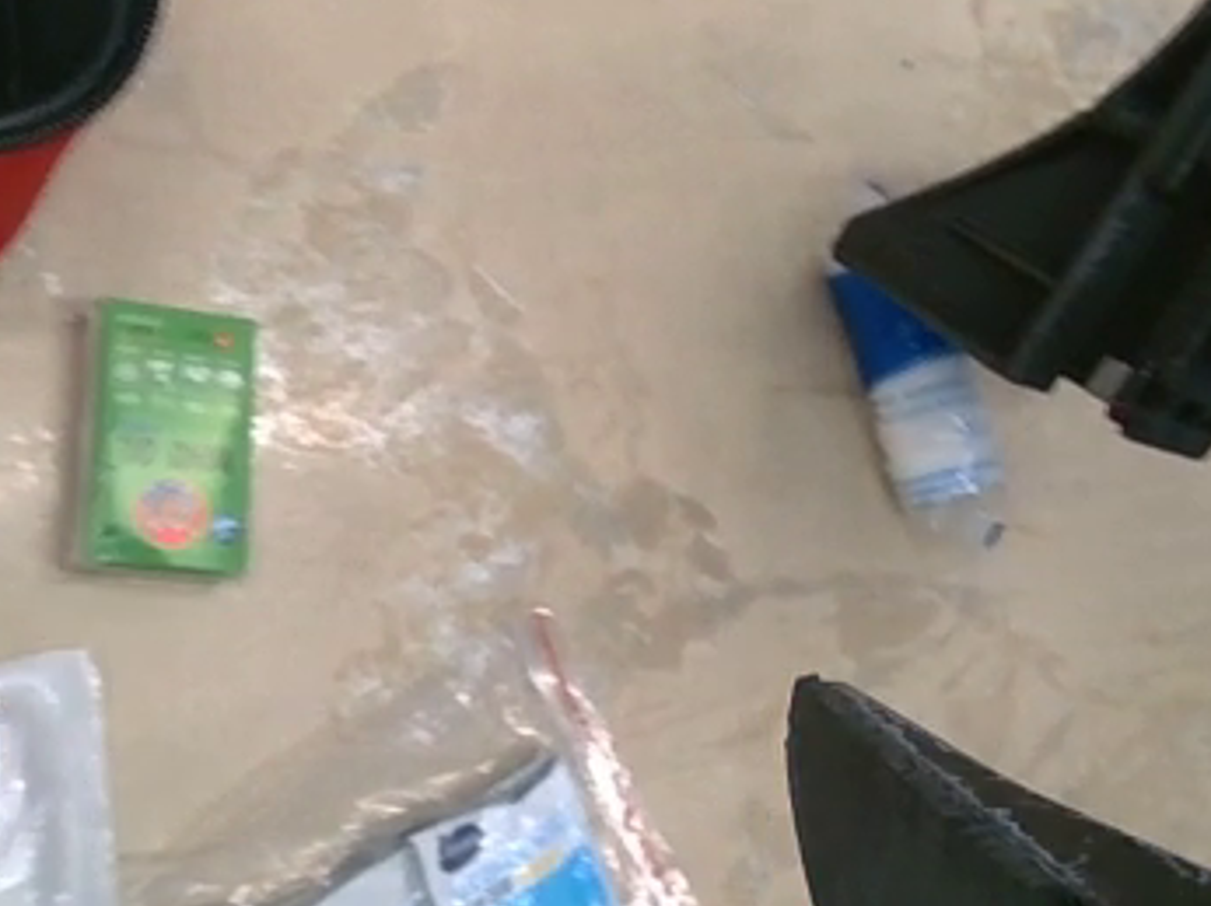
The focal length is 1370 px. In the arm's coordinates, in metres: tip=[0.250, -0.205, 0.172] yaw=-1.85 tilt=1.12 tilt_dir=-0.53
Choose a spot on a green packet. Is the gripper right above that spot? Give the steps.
Green packet: pixel (169, 369)
Going straight down, the gripper lands at: (72, 744)
Error right in the image ≈ 0.013 m
Error up in the image ≈ 0.080 m
Image right, in the arm's axes = (cos(yaw), sin(yaw)) = (cos(-1.85), sin(-1.85)) = (-0.276, -0.961)
Image up, in the arm's axes = (-sin(yaw), cos(yaw)) = (0.961, -0.276)
Move = error right × image right + error up × image up = 0.013 × (-0.276, -0.961) + 0.080 × (0.961, -0.276) = (0.073, -0.035) m
New position = tip + move = (0.250, -0.205) + (0.073, -0.035) = (0.323, -0.240) m
Distance to move = √(0.073² + (-0.035)²) = 0.081 m
Lined up (within 0.02 m)? 0.081 ≥ 0.02, so no
